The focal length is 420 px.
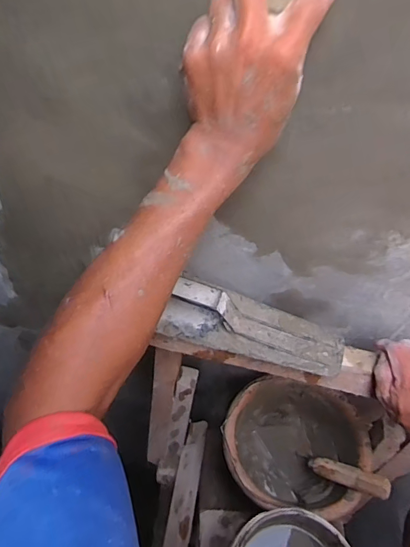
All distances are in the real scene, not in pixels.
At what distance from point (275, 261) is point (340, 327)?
0.180 m

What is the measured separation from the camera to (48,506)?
231mm

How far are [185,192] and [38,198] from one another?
33.4 cm

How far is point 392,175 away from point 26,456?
0.379 metres

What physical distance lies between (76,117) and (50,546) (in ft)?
1.210

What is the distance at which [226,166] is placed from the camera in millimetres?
299

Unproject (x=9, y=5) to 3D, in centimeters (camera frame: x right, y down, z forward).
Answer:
(-16.0, -21.9, 34.1)

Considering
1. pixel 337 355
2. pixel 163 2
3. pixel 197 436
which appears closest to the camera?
pixel 163 2

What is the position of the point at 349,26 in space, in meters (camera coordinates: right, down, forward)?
(0.104, -0.178, 0.301)

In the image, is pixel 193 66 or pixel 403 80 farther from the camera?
pixel 403 80

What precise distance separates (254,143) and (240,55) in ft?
0.187

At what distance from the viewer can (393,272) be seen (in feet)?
1.686

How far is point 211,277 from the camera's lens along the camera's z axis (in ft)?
2.010

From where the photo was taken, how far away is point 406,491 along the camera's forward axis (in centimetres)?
84.4

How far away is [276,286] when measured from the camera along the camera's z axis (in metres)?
0.598

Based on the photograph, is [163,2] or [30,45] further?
[30,45]

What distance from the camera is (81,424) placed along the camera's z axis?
268 mm

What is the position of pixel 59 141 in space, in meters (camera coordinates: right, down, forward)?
(-0.160, -0.146, 0.461)

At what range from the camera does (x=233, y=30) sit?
0.260m

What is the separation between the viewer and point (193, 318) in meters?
0.566

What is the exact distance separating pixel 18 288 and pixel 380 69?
72.2cm

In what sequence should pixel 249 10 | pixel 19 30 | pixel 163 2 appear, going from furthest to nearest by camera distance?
pixel 19 30 > pixel 163 2 > pixel 249 10

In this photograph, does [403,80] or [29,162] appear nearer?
[403,80]
